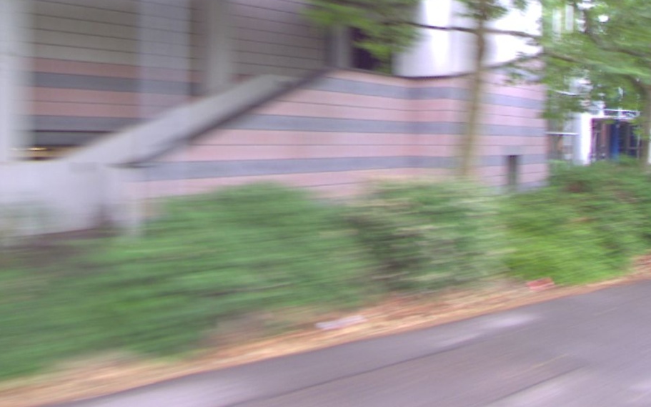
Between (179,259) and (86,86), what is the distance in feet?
29.7

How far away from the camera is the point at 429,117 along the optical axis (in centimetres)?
1622

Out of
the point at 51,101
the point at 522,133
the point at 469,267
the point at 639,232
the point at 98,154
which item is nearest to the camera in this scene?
the point at 469,267

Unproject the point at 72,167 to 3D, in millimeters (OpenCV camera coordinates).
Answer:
(-4138, -573, 11263)

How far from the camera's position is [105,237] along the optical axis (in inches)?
175

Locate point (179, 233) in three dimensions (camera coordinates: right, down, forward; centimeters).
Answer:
(-106, 21, 508)

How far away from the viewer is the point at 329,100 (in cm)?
1369

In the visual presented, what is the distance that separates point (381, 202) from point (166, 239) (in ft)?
9.32

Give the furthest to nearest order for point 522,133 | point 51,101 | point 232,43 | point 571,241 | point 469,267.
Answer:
point 522,133 > point 232,43 > point 51,101 > point 571,241 > point 469,267

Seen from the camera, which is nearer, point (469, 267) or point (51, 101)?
point (469, 267)

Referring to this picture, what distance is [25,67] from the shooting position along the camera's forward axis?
12114mm

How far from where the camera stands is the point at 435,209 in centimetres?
673

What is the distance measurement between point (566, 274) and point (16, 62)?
9450 mm

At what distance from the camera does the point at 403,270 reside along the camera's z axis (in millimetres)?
6757

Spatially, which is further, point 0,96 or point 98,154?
point 98,154

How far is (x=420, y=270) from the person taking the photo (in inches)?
263

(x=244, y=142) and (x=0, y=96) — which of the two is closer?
(x=0, y=96)

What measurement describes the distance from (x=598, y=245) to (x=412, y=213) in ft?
11.5

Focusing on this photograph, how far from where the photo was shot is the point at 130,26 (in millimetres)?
13510

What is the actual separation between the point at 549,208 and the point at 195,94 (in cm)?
808

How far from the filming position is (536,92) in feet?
67.1

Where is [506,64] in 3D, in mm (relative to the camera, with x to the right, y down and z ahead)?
(4593, -3437, 18513)

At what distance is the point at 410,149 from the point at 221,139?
623 centimetres
